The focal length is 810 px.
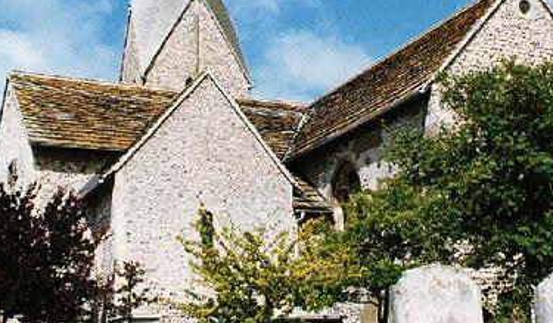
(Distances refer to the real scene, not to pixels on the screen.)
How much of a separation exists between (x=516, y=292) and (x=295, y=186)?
474 inches

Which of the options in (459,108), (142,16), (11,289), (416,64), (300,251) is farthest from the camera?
(142,16)

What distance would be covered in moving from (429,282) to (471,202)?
708 centimetres

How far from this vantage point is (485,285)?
22164mm

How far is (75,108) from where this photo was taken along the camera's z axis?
28045 mm

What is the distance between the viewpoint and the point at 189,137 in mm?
24819

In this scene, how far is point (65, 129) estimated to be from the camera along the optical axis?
2678cm

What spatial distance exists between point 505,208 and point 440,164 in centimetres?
168

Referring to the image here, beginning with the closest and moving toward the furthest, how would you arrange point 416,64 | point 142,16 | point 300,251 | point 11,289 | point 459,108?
point 300,251, point 459,108, point 11,289, point 416,64, point 142,16

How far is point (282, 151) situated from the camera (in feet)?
99.8

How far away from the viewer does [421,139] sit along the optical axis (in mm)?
17221

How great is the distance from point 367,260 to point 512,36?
35.8 ft

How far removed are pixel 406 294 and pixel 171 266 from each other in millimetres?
16213

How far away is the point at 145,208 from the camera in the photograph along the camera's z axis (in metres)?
23.9

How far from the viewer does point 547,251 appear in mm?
14277

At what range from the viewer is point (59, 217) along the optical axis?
22.1m

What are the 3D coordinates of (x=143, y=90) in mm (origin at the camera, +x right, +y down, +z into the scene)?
(-4978, -2652, 30626)

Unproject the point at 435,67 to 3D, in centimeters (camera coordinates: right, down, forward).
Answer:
(450, -266, 2300)

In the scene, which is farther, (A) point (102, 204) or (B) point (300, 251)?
(A) point (102, 204)

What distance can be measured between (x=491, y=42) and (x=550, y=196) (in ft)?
30.8

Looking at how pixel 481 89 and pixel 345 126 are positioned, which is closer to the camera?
pixel 481 89

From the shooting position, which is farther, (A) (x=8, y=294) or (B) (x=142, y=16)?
(B) (x=142, y=16)

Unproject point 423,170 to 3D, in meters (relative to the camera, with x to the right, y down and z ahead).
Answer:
(3.01, 0.18, 16.55)
